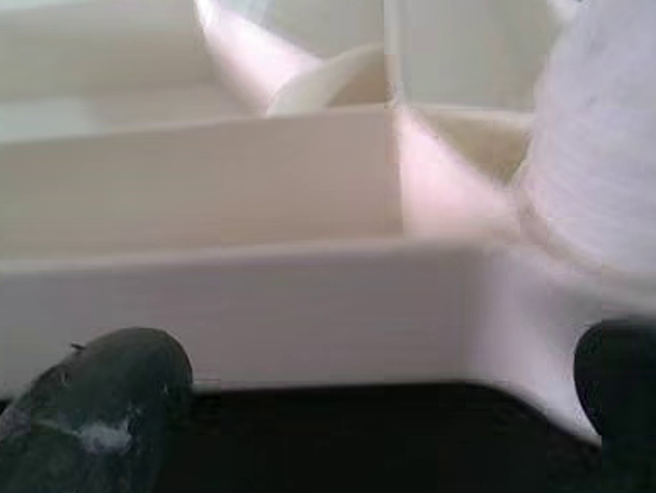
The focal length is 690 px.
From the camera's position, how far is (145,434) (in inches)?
2.96

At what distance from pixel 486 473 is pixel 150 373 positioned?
0.222 feet

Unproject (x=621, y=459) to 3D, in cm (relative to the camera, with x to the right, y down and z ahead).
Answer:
(3.8, 2.7, 8.6)

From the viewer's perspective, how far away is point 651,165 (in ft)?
0.294

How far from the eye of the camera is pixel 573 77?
94 millimetres

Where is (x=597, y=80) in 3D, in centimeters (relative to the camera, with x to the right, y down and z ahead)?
(3.5, -2.2, 9.1)

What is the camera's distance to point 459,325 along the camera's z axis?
117 mm

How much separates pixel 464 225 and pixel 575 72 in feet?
0.110

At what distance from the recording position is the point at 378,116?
122 millimetres

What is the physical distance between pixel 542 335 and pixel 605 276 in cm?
1.6

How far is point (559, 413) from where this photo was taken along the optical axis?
11.9 cm

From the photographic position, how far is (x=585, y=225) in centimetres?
9.9

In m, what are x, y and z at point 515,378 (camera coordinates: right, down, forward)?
(0.034, 0.024, 0.121)

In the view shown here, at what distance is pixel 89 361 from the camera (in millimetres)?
79

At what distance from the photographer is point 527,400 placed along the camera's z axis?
125 mm
